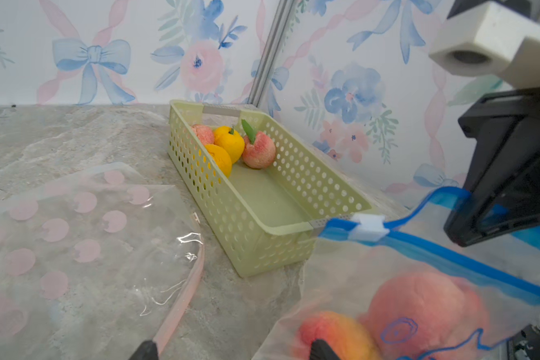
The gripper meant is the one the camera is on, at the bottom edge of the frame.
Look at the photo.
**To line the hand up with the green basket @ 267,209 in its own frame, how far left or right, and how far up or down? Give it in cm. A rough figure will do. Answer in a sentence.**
The in-plane displacement from the gripper axis to the green basket @ 267,209 amounts to 5cm to the right and 13cm down.

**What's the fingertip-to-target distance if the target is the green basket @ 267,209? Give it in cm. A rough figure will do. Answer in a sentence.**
Distance from the claw tips to the green basket @ 267,209 is estimated at 35cm.

